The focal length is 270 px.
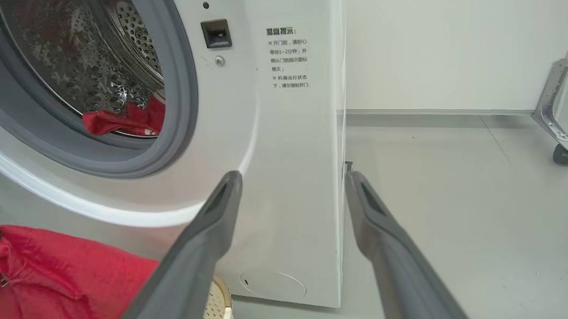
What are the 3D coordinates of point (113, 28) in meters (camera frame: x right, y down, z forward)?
(-0.393, -0.303, 0.615)

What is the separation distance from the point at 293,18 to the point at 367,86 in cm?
69.8

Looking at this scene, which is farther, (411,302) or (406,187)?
(406,187)

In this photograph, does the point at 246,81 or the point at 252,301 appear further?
the point at 252,301

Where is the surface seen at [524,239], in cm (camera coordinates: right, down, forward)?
(48.9, 16.3, 51.7)

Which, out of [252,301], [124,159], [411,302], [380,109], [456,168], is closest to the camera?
[411,302]

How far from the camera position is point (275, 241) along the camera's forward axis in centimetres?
34.3

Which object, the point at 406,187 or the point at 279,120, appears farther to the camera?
the point at 406,187

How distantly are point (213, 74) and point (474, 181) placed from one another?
0.71 meters

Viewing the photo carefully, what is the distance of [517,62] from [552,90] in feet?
0.46

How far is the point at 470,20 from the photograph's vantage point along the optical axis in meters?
0.67

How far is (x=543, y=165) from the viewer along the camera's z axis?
0.68 metres

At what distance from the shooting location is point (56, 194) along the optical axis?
388 millimetres

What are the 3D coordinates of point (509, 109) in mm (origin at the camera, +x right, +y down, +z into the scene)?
(665, -150, 776)

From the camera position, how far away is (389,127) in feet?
3.08

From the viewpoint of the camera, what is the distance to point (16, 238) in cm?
24.3

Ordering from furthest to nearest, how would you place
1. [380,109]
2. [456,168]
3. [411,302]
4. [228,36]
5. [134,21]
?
[380,109] > [456,168] > [134,21] > [228,36] > [411,302]

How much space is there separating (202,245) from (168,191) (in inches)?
11.98

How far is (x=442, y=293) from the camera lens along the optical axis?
6.1 centimetres

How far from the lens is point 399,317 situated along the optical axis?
0.06 meters

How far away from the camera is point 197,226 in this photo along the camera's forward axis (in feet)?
0.26

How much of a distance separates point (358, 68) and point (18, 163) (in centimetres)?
79.2

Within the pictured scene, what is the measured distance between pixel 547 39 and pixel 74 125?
1.05 meters
